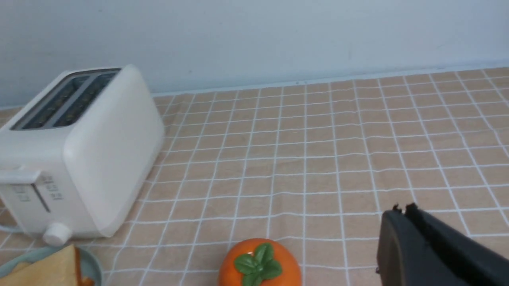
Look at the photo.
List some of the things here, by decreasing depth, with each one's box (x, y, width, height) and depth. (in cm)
green plate: [0, 247, 103, 39]; 45.1 cm
white toaster: [0, 65, 164, 181]; 40.0 cm

